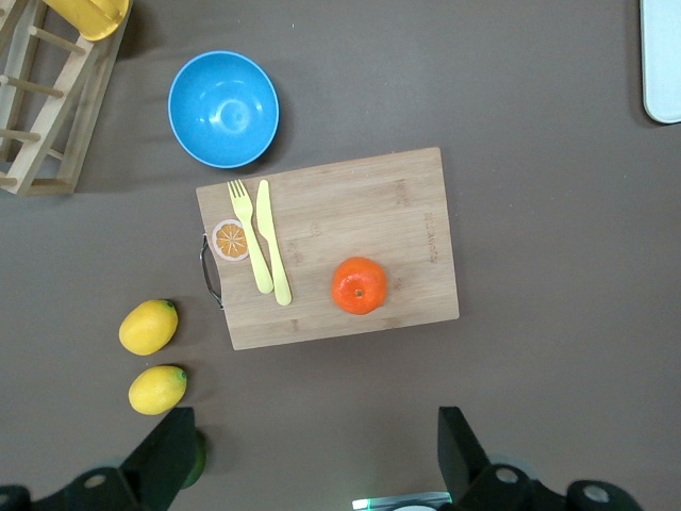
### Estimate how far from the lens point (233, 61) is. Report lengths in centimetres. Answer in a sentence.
It's roughly 50 cm from the lens.

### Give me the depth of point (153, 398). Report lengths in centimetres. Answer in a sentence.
That's 57 cm.

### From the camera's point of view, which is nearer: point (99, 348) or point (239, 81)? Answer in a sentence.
Point (239, 81) is nearer.

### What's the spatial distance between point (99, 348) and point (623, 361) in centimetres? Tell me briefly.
Around 77 cm.

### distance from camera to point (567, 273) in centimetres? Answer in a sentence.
Its depth is about 57 cm.

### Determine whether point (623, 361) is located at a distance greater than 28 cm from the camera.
yes

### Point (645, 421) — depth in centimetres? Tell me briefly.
Around 61 cm.

